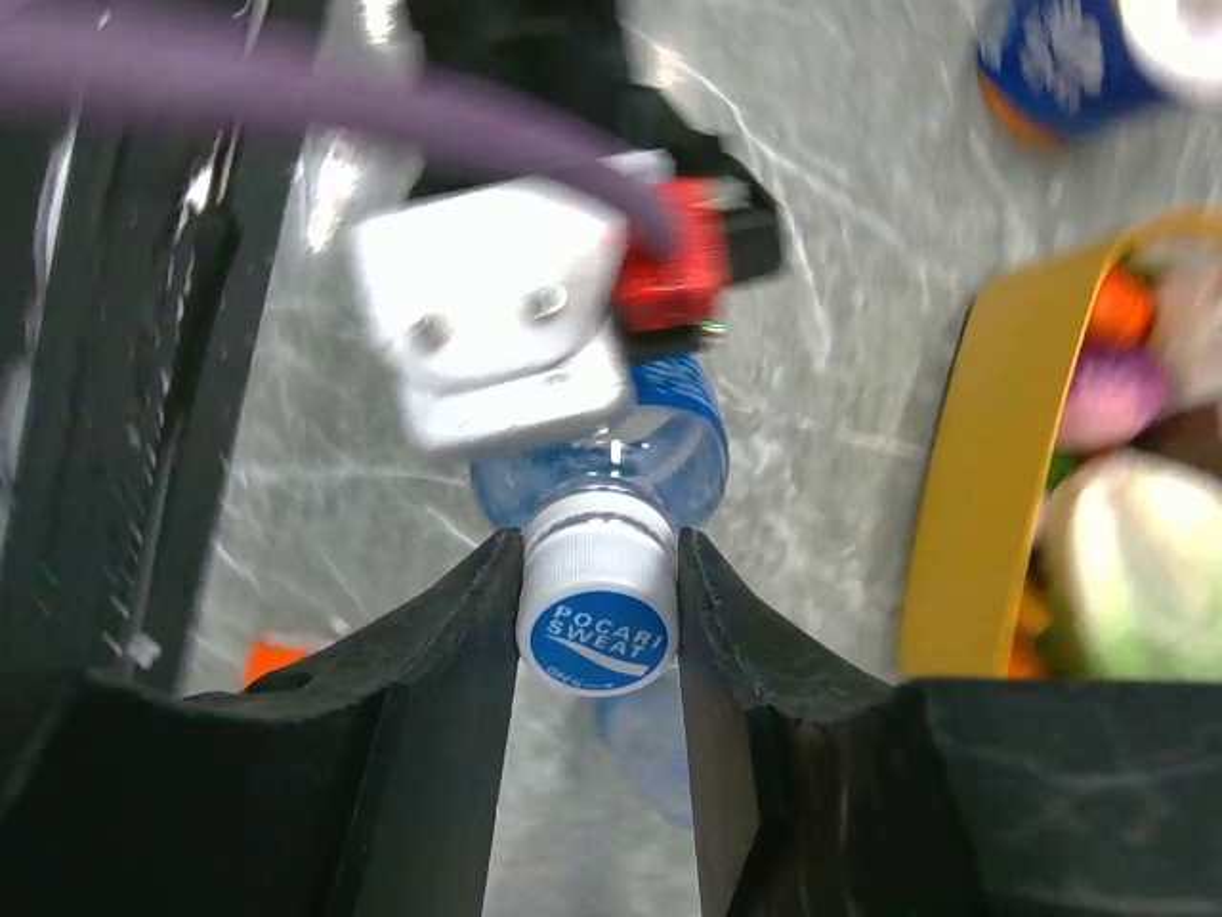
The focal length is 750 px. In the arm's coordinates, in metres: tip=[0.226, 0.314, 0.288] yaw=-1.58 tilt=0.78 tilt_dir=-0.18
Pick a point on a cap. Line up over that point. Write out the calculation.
Cap: at (600, 593)
Where the gripper would land: (598, 547)
Error right in the picture ≈ -0.003 m
Error up in the picture ≈ -0.003 m
Picture right, in the arm's axes = (cos(yaw), sin(yaw)) = (cos(-1.58), sin(-1.58)) = (-0.009, -1.000)
Picture up, in the arm's axes = (-sin(yaw), cos(yaw)) = (1.000, -0.009)
Move = error right × picture right + error up × picture up = -0.003 × (-0.009, -1.000) + (-0.003) × (1.000, -0.009) = (-0.003, 0.003) m
New position = tip + move = (0.226, 0.314) + (-0.003, 0.003) = (0.223, 0.317) m
Distance to move = √((-0.003)² + 0.003²) = 0.004 m
Lined up before the move (within 0.02 m)? 0.004 < 0.02, so yes
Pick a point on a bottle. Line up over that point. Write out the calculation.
Bottle: at (600, 505)
Where the gripper would land: (598, 547)
Error right in the picture ≈ -0.001 m
Error up in the picture ≈ 0.010 m
Picture right, in the arm's axes = (cos(yaw), sin(yaw)) = (cos(-1.58), sin(-1.58)) = (-0.009, -1.000)
Picture up, in the arm's axes = (-sin(yaw), cos(yaw)) = (1.000, -0.009)
Move = error right × picture right + error up × picture up = -0.001 × (-0.009, -1.000) + 0.010 × (1.000, -0.009) = (0.010, 0.001) m
New position = tip + move = (0.226, 0.314) + (0.010, 0.001) = (0.236, 0.315) m
Distance to move = √(0.010² + 0.001²) = 0.010 m
Lined up before the move (within 0.02 m)? 0.010 < 0.02, so yes
